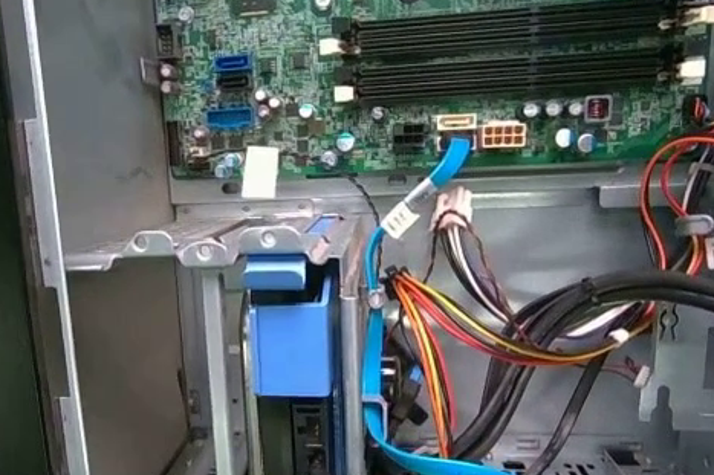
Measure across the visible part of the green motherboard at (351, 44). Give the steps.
Real size ≈ 23.2 cm
Opposite edges: (159, 44), (707, 44)
Apparent size = 707 - 159 = 548 px
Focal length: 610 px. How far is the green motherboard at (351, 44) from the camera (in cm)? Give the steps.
Depth = focal length · real size / apparent size = 610 · 23.2 / 548 = 25.8 cm
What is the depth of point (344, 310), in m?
0.171
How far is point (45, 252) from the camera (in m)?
0.162
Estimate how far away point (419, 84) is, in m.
0.271
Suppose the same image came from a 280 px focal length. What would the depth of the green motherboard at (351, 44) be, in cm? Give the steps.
Depth = focal length · real size / apparent size = 280 · 23.2 / 548 = 11.9 cm
